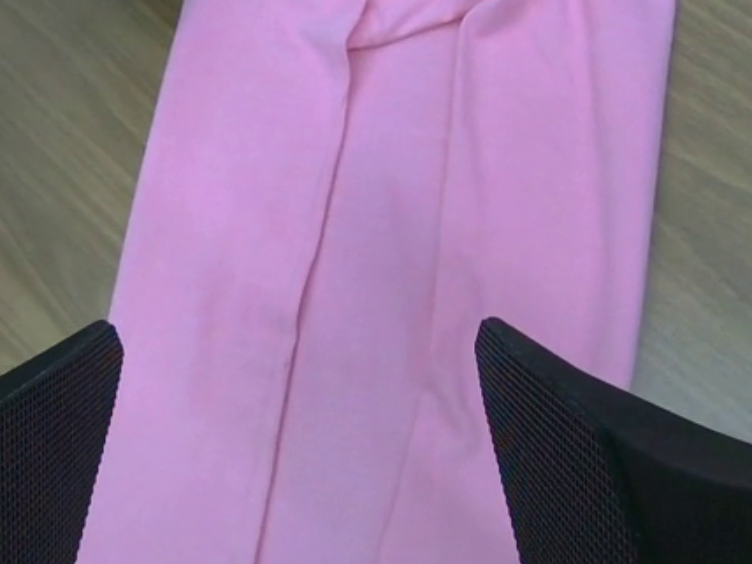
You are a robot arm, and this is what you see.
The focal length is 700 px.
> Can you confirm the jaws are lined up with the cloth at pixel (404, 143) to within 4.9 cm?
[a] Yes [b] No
[b] No
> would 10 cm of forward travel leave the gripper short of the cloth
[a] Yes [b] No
[a] Yes
